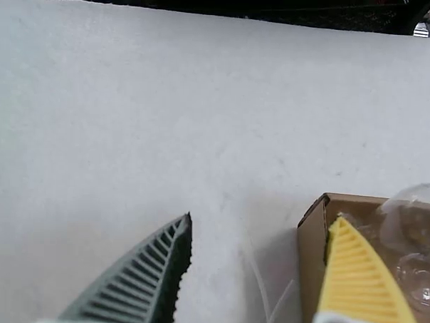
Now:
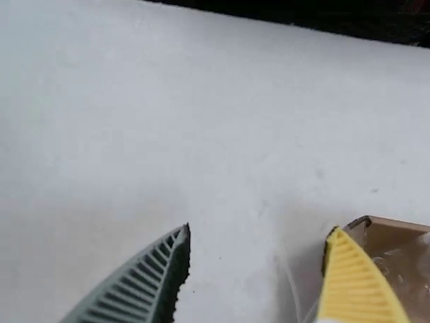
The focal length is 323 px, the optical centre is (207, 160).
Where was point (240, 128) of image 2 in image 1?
[198, 122]
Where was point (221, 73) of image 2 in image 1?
[175, 69]
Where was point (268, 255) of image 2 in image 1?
[233, 250]
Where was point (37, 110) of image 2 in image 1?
out of view
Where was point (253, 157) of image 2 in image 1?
[212, 151]
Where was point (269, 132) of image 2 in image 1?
[228, 125]
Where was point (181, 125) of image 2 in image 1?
[135, 122]
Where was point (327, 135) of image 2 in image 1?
[287, 124]
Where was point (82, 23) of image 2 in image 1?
[30, 27]
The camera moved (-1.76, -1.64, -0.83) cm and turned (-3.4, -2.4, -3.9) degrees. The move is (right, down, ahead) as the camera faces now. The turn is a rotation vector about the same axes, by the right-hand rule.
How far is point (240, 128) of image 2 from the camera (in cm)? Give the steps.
In image 1: (198, 122)
Lens distortion: small
Without the rotation = (198, 122) rotated by (3.4, 2.4, 3.9) degrees = (215, 102)
Shift in y = 102 − 128 = -26 px
Pixels from centre = 102 − 160 = -58 px
Depth = (focal length × move down − pixels from centre × move ahead) / shift = (323 × (-1.64) − (-58) × (-0.83)) / (-26) = (-529.72 − 48.14) / (-26) = -577.86 / (-26) = 22.2 cm
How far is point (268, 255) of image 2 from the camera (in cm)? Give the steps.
In image 1: (233, 250)
Lens distortion: small
Without the rotation = (233, 250) rotated by (3.4, 2.4, 3.9) degrees = (241, 232)
Shift in x = 241 − 268 = -27 px
Pixels from centre = 241 − 207 = 34 px
Depth = (focal length × move right − pixels from centre × move ahead) / shift = (323 × (-1.76) − 34 × (-0.83)) / (-27) = (-568.48 − (-28.22)) / (-27) = -540.26 / (-27) = 20.0 cm
